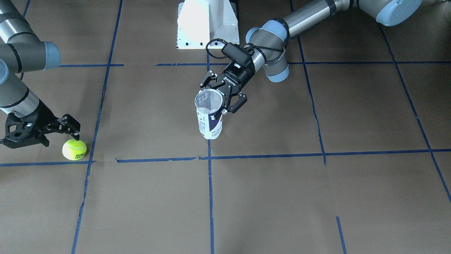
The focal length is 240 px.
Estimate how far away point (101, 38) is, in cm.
102.3
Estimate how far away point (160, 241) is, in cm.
72.4
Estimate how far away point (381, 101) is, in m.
0.967
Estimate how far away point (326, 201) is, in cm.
79.0
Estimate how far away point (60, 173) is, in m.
0.789
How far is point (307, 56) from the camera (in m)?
1.037
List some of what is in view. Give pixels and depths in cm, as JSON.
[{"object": "clear tennis ball can", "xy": [208, 101], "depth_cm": 73.8}, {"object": "white pedestal column with base", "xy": [200, 22], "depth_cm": 100.4}]
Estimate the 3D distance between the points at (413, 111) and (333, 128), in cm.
34.3
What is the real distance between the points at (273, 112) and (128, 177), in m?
0.561
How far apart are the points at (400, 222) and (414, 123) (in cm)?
38.5
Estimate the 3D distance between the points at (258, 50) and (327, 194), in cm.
51.3
